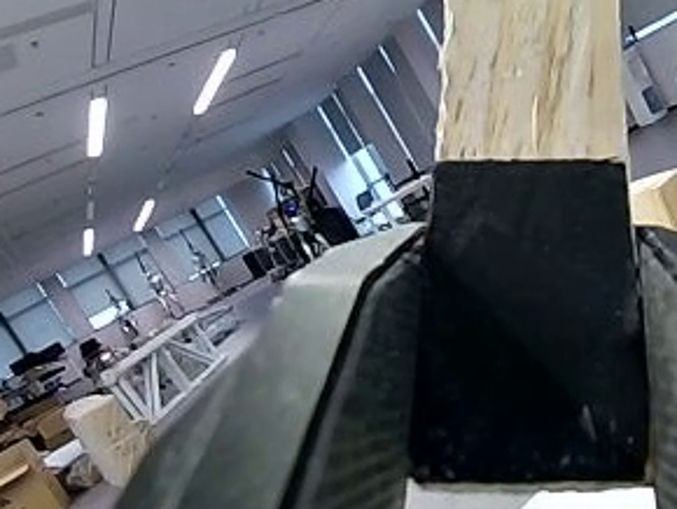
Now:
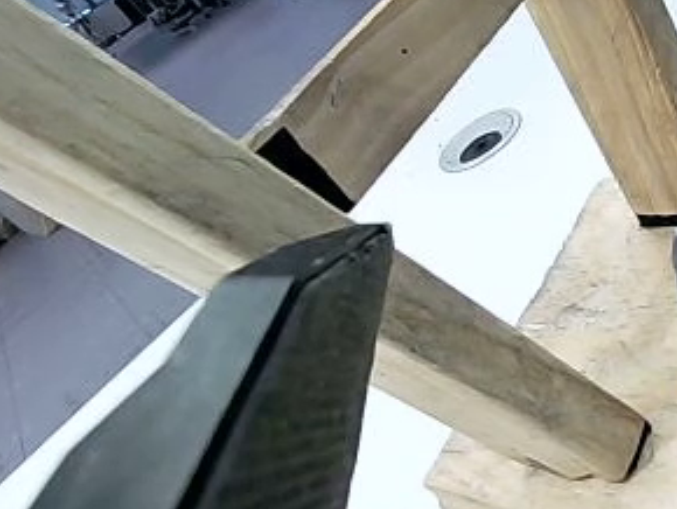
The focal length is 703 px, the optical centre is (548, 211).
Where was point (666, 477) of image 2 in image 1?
out of view
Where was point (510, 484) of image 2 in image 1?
out of view
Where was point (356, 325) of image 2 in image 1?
on the gripper
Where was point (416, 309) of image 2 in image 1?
out of view
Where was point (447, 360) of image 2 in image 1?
out of view
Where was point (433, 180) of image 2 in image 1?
out of view
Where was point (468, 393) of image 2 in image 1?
out of view
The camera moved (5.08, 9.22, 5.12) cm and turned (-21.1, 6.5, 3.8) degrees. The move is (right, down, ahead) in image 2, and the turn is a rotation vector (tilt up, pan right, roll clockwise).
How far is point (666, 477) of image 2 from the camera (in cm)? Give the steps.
Same point in image 1: out of view, so can't triangulate
Estimated depth ~ 17.1 cm
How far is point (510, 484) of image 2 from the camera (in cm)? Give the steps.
Same point in image 1: out of view, so can't triangulate
Estimated depth ~ 19.6 cm
